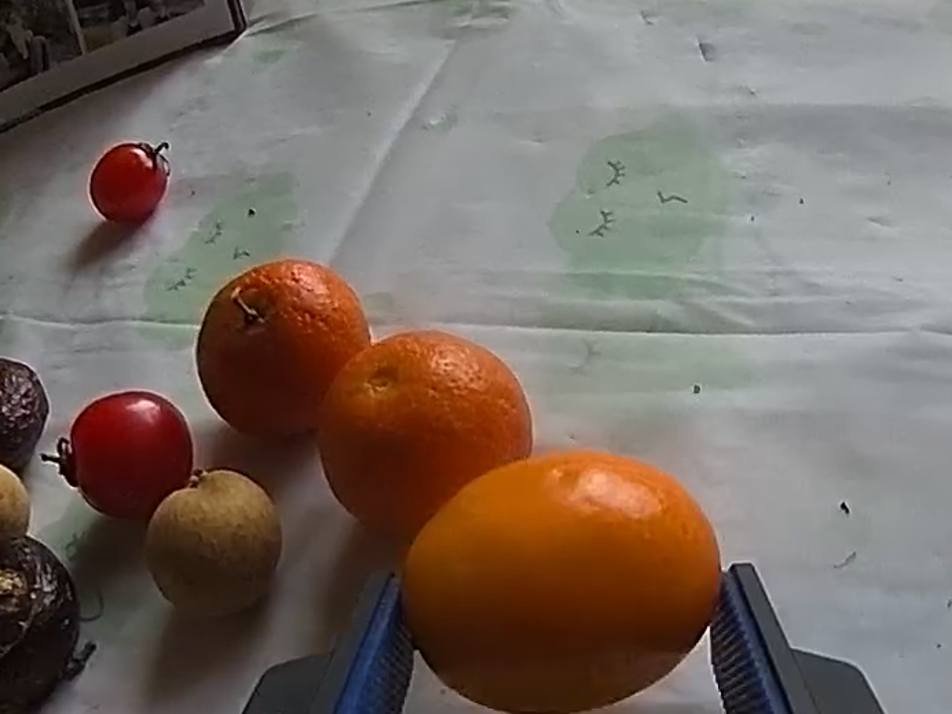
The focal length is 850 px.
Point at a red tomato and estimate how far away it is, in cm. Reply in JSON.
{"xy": [130, 449], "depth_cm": 16.2}
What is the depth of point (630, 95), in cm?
25.3
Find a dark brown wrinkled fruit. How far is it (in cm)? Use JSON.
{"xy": [0, 629], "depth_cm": 13.5}
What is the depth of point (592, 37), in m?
0.285
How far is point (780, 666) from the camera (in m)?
0.093
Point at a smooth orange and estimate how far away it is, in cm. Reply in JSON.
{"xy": [566, 579], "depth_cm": 10.5}
